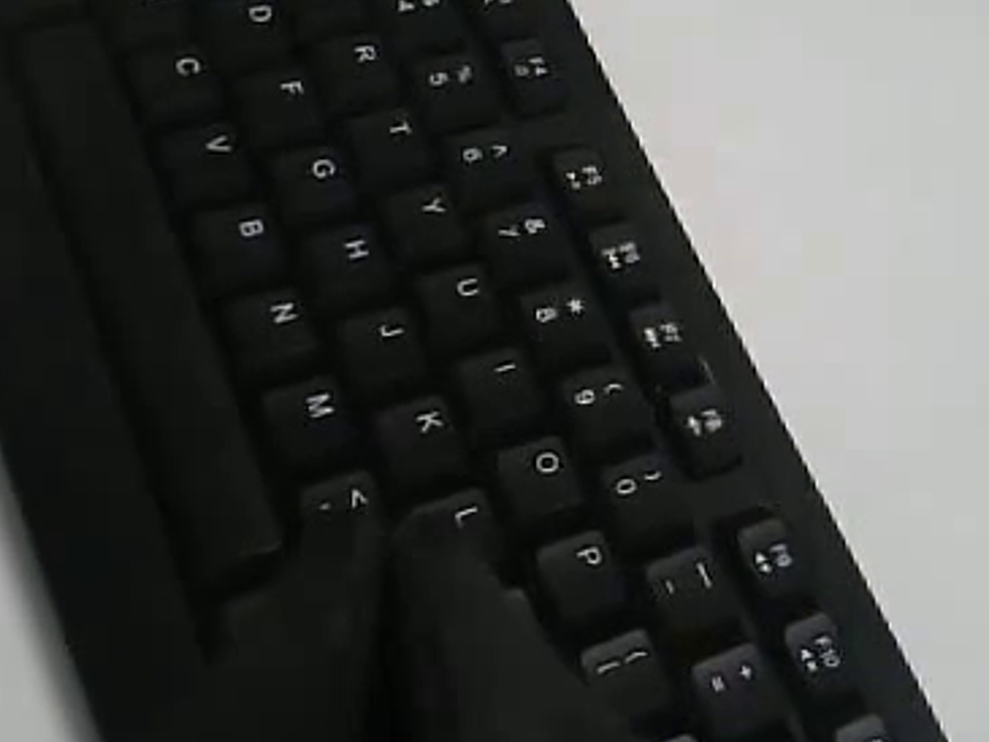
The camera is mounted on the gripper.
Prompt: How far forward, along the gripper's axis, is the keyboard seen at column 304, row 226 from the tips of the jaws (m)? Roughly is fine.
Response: 0.15 m

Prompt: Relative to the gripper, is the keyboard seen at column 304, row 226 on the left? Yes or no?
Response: yes

